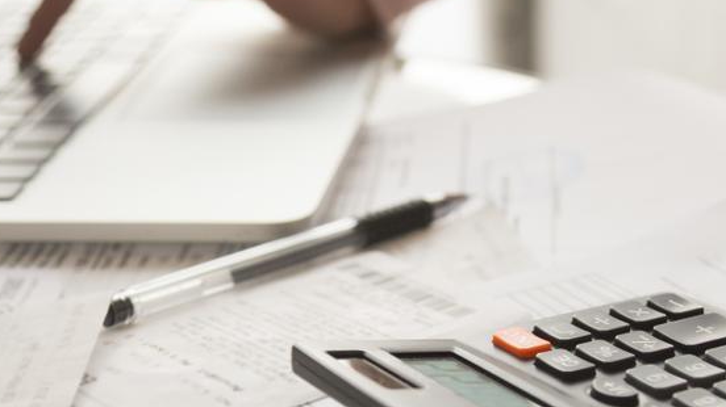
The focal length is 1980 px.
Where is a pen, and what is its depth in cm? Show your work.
Position in the image: (276, 256)
Edge pixels: (105, 313), (462, 196)
Apparent size = √((462 − 105)² + (313 − 196)²) = 376 px
Real size ≈ 12.9 cm
Depth = focal length × real size / apparent size = 1980 × 12.9 / 376 = 67.9 cm
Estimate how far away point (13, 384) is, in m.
0.592
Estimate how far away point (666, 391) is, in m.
0.543
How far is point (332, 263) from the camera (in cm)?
69.5
